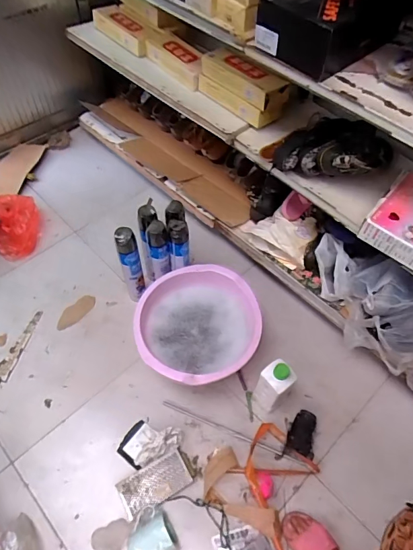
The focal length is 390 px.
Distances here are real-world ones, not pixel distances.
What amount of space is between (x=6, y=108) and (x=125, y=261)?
0.905 meters

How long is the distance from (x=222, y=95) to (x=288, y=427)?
999 mm

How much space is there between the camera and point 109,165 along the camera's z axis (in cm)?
165.6

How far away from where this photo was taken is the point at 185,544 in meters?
1.004

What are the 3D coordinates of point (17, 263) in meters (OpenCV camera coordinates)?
(-0.667, -0.042, 1.387)

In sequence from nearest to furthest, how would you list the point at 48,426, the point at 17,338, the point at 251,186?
the point at 48,426
the point at 17,338
the point at 251,186

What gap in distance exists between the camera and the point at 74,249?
1439 millimetres

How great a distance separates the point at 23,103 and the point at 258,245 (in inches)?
43.00

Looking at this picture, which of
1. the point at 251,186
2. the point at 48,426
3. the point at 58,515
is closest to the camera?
the point at 58,515

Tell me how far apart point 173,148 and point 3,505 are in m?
1.284

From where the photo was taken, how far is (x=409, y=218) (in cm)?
97.1

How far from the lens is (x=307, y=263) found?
50.96 inches

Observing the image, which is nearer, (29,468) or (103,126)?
(29,468)

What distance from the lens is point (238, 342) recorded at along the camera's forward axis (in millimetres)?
1232

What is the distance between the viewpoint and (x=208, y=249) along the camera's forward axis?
1495 mm

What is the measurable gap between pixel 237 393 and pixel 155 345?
28.9 cm

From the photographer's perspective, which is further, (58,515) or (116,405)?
(116,405)

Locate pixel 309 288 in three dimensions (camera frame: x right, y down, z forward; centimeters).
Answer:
(33.7, 4.5, 129.0)

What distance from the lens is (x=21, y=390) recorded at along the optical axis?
1.181 m

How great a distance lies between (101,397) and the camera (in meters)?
1.171

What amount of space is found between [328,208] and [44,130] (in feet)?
4.136

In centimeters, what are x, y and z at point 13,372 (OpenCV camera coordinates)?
(-59.4, 30.1, 120.6)

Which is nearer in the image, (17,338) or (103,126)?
(17,338)
